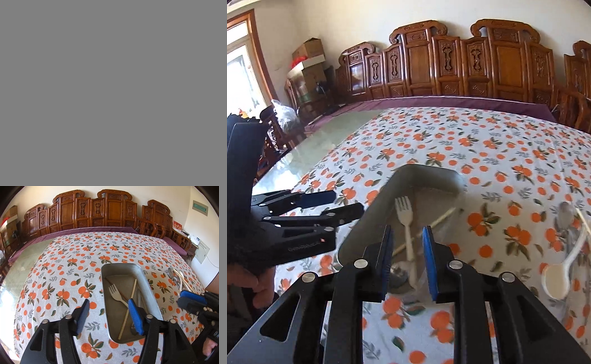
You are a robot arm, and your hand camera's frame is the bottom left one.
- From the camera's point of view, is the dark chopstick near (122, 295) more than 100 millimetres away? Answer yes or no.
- Yes
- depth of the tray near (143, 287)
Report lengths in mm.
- Approximately 235 millimetres
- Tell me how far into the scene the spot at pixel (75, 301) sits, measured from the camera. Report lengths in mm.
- Approximately 217 millimetres
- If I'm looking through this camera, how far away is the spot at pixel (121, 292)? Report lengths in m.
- Approximately 0.245 metres
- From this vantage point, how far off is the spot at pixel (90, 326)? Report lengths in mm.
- Approximately 178 millimetres
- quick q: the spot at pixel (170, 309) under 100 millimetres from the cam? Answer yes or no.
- No
